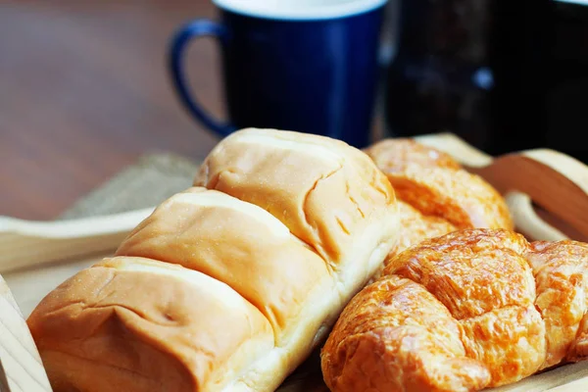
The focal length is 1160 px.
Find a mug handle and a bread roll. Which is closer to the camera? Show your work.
Mug handle: at (181, 74), depth ~ 69.5 cm
Bread roll: at (306, 190), depth ~ 46.2 cm
Compare the depths: 46.2 < 69.5
Answer: bread roll
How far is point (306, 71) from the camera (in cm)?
64.1
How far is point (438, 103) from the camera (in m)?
0.700
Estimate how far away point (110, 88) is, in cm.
95.4
